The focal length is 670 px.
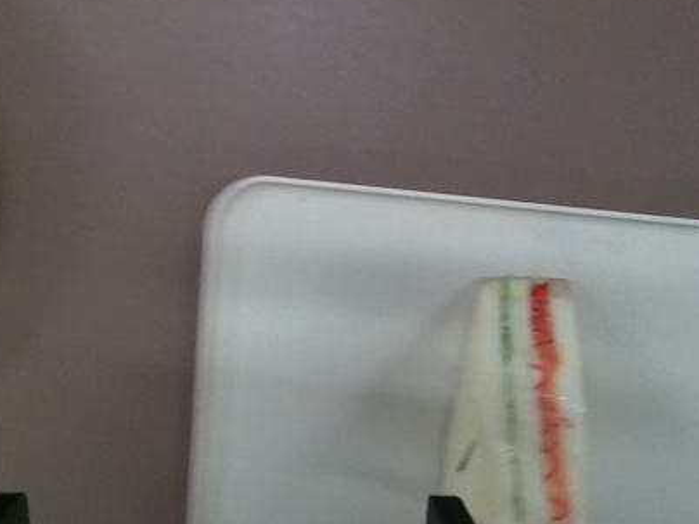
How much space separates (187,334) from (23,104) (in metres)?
0.166

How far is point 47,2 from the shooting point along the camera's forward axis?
36.5cm

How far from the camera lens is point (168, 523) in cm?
42.8

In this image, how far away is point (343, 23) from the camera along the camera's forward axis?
0.366 meters

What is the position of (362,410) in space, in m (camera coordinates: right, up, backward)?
(0.007, -0.090, -0.406)

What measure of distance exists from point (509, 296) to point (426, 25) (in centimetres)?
15.2

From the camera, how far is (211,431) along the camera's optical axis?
16.15 inches

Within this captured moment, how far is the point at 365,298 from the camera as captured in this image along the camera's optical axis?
39.2 cm

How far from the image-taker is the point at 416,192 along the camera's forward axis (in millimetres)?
378

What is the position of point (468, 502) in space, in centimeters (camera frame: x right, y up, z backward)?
(6.1, -12.6, -35.3)

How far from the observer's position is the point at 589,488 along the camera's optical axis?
41.1 centimetres

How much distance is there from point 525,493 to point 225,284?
197mm

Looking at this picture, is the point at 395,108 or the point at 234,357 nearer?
the point at 395,108

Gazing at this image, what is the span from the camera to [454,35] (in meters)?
0.367

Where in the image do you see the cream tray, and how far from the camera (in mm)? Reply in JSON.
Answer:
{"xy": [333, 383], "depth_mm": 403}

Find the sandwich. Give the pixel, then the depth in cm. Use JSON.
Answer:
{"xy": [528, 419], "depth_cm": 32.6}

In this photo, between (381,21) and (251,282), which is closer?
(381,21)

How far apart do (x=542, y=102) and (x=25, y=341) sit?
33.7 centimetres
